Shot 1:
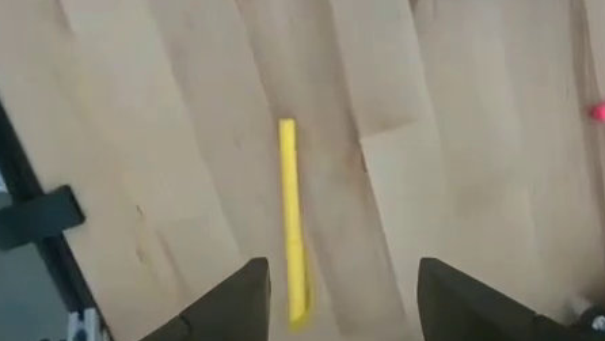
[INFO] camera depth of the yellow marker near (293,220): 27.3 cm
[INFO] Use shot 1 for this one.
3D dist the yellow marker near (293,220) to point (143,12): 14.8 cm
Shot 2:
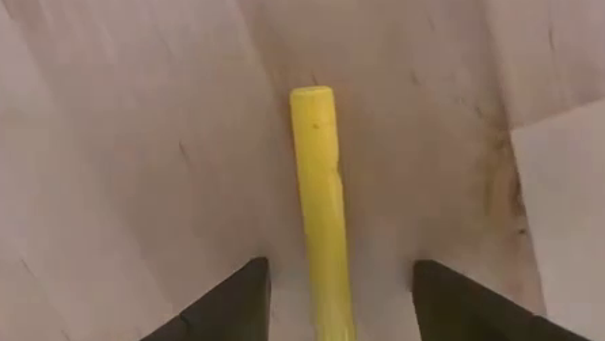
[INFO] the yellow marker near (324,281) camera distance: 10.2 cm
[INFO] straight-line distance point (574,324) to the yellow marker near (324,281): 6.6 cm
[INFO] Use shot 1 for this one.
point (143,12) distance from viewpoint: 25.4 cm
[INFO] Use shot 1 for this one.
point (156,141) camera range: 26.8 cm
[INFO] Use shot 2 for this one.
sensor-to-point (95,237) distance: 11.0 cm
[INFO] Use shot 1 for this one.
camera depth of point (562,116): 26.3 cm
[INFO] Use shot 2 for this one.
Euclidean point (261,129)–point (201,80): 1.7 cm
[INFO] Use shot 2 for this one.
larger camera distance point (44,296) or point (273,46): Point (44,296)
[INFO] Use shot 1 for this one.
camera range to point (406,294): 28.7 cm
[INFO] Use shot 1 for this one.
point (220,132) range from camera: 26.7 cm
